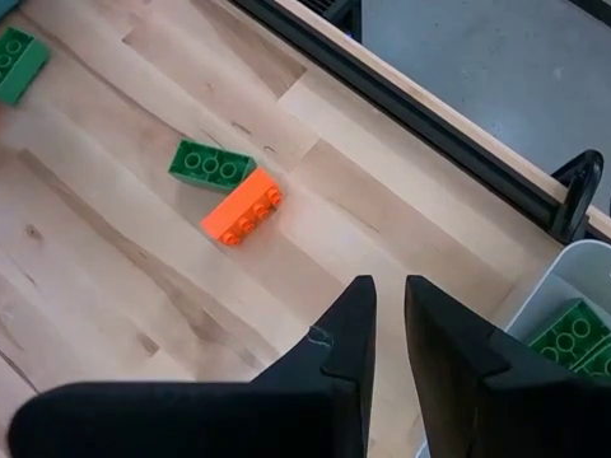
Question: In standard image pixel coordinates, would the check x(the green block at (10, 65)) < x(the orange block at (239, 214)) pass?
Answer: Yes

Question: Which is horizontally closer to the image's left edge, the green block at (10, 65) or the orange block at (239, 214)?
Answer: The green block

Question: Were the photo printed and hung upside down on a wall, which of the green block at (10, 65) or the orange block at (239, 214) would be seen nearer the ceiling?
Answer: The orange block

